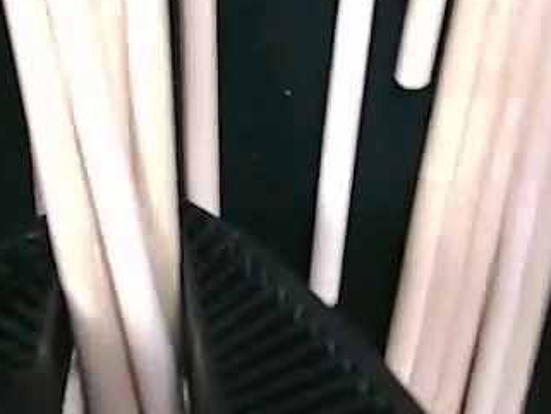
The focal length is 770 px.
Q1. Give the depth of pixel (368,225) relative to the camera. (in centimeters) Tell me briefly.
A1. The z-distance from the camera to pixel (368,225) is 15.6 centimeters.

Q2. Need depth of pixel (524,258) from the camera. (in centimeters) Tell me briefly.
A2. From the viewpoint of this photo, pixel (524,258) is 15.7 centimeters away.

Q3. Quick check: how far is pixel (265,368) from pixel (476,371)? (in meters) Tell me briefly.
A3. The 3D distance between pixel (265,368) and pixel (476,371) comes to 0.081 meters.

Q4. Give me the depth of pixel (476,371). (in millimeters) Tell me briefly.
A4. The z-distance from the camera to pixel (476,371) is 167 millimeters.

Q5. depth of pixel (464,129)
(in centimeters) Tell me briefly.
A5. The z-distance from the camera to pixel (464,129) is 14.7 centimeters.

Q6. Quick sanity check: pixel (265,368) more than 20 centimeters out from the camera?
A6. No

